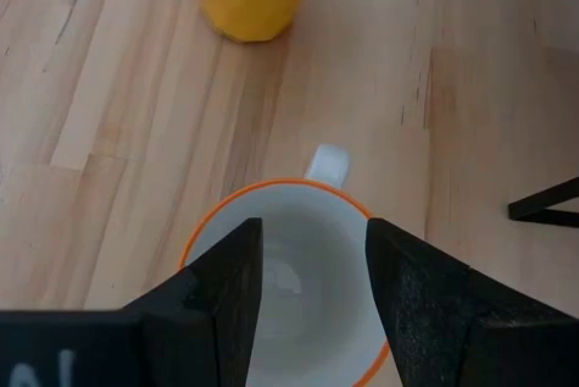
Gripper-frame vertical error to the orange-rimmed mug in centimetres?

6.4 centimetres down.

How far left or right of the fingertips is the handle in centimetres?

0.9 centimetres to the right.

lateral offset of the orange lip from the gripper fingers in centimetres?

0.4 centimetres to the left.

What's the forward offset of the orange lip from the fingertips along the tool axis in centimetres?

5.3 centimetres.

